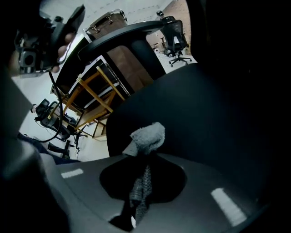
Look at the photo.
For the spot at pixel (161,142) versus the spot at pixel (113,63), closer to the camera is the spot at pixel (161,142).
In camera coordinates, the spot at pixel (146,149) has a depth of 10 centimetres.
Measured point to point, the spot at pixel (135,62) and the spot at pixel (153,137) are 74 centimetres apart.
